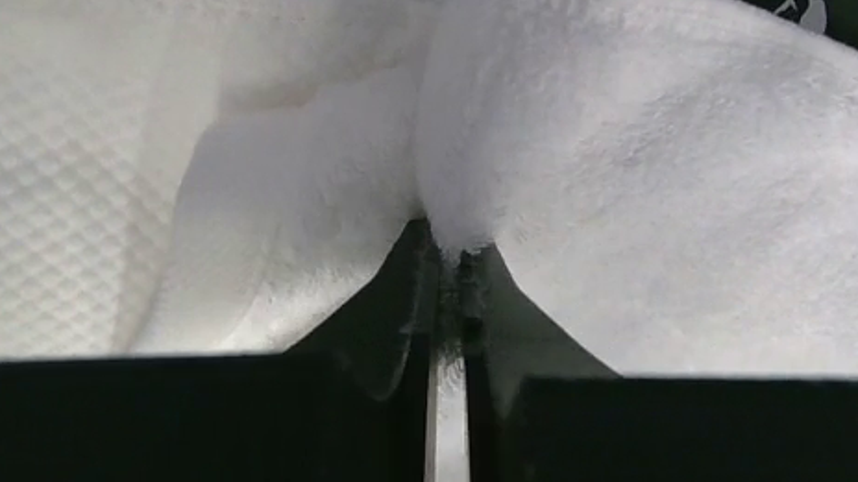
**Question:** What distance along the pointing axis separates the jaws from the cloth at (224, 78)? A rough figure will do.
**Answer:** 2 centimetres forward.

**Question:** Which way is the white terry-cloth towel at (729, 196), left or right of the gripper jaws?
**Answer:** That's right.

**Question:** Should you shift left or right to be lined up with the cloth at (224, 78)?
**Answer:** I'd say left.

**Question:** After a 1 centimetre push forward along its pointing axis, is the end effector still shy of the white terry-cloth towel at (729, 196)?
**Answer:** Yes

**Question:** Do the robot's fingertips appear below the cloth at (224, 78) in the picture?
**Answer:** Yes.

